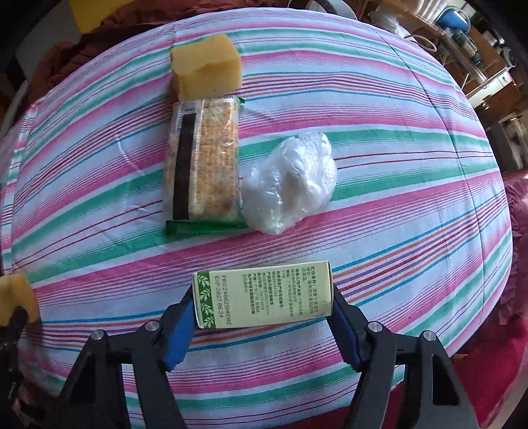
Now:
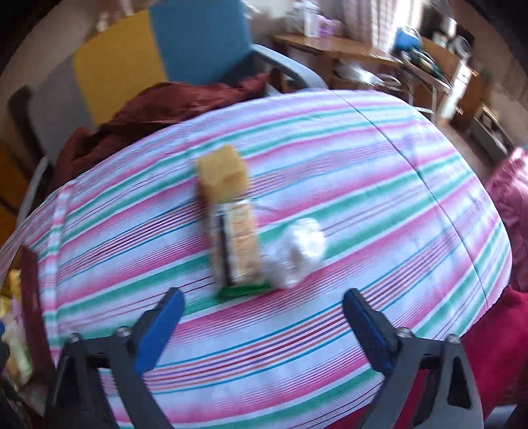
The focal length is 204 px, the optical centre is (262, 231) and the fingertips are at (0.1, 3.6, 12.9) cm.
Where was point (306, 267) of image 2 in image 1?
[304, 206]
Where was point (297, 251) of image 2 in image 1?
[296, 180]
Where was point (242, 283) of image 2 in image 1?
[202, 217]
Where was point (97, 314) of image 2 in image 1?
[42, 249]
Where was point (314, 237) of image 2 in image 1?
[324, 164]
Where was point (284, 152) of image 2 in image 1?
[295, 58]
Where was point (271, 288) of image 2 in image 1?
[246, 229]
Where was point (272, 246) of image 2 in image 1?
[257, 165]
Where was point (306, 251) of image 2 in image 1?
[309, 182]
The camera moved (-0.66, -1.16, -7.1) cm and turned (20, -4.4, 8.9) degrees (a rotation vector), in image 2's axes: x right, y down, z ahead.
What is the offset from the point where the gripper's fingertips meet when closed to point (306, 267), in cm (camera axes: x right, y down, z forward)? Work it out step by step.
In image 1: (304, 206)
Lens distortion: small
With the camera's turn undone = (304, 206) rotated by (-20, 4.4, -8.9) degrees = (323, 270)
Shift in x = 323 - 306 = 17 px
Pixels from centre = 323 - 262 = 61 px
Depth = (focal length × move right - pixels from centre × move ahead) / shift = (204 × (-0.66) - 61 × (-7.1)) / 17 = (-134.64 - (-433.1)) / 17 = 298.46 / 17 = 17.6 cm
Right of the camera = (x - centre x) × depth / focal length = (306 - 262) × 17.6 / 204 = 3.8 cm
Down from the camera = (y - centre y) × depth / focal length = (267 - 231) × 17.6 / 204 = 3.1 cm
From the fingertips = (right, down, depth) - fingertips = (3.8, 3.1, 17.6) - (0.1, 3.6, 12.9) = (3.7, -0.5, 4.7) cm
Would closing now pinch that exact spot? no
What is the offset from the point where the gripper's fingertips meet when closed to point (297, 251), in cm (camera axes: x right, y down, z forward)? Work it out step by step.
In image 1: (296, 180)
Lens distortion: small
With the camera's turn undone = (296, 180) rotated by (-20, 4.4, -8.9) degrees = (308, 246)
Shift in x = 308 - 297 = 11 px
Pixels from centre = 308 - 262 = 46 px
Depth = (focal length × move right - pixels from centre × move ahead) / shift = (204 × (-0.66) - 46 × (-7.1)) / 11 = (-134.64 - (-326.6)) / 11 = 191.96 / 11 = 17.5 cm
Right of the camera = (x - centre x) × depth / focal length = (297 - 262) × 17.5 / 204 = 3.0 cm
Down from the camera = (y - centre y) × depth / focal length = (251 - 231) × 17.5 / 204 = 1.7 cm
From the fingertips = (right, down, depth) - fingertips = (3.0, 1.7, 17.5) - (0.1, 3.6, 12.9) = (2.9, -1.9, 4.6) cm
Would closing now pinch that exact spot? no
